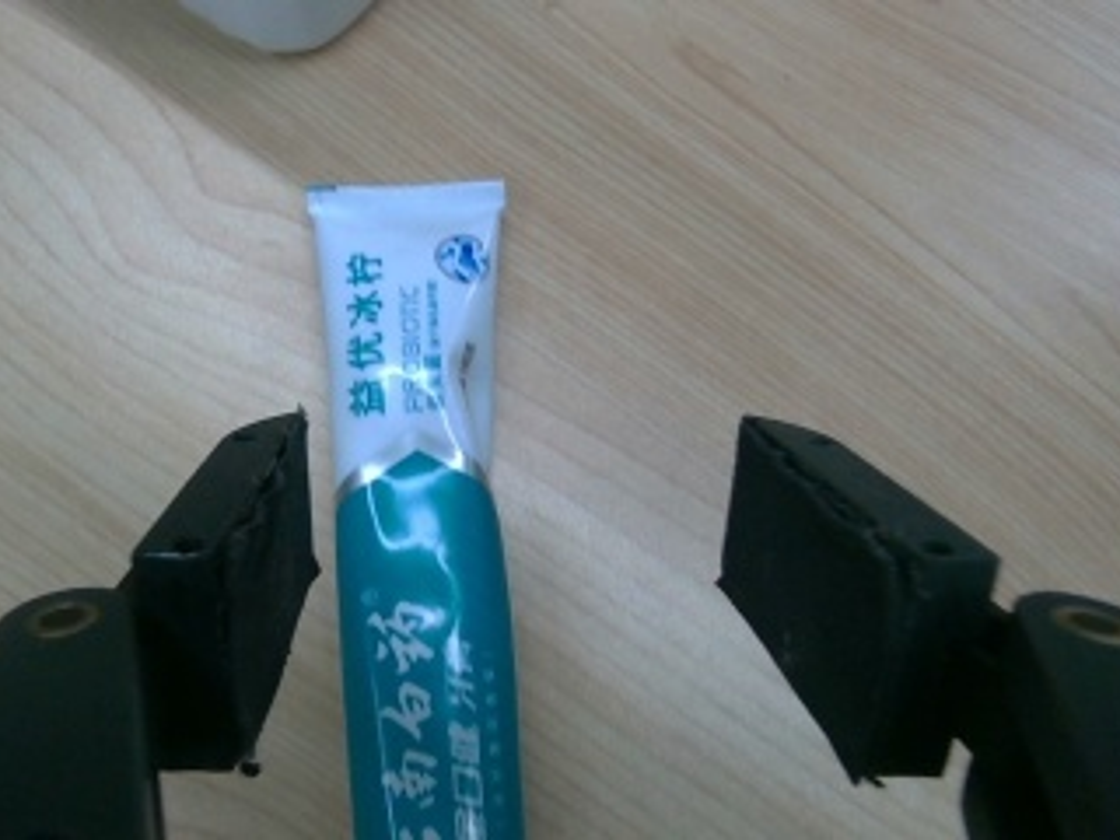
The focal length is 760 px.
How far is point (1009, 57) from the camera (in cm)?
20.3
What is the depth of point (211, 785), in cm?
15.6
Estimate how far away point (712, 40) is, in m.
0.200
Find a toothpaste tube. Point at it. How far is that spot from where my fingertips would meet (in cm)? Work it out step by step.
Where the fingertips would meet: pixel (513, 463), depth ~ 11.2 cm
Toothpaste tube: pixel (407, 236), depth ~ 16.9 cm
Ahead = object depth - fingertip depth = 16.9 - 11.2 = 5.7 cm
Right of the fingertips ~ -1.9 cm
Down from the fingertips ~ -4.7 cm
Straight-line distance = sqrt(ahead**2 + right**2 + down**2) = sqrt(5.7**2 + (-1.9)**2 + (-4.7)**2) = 7.6 cm
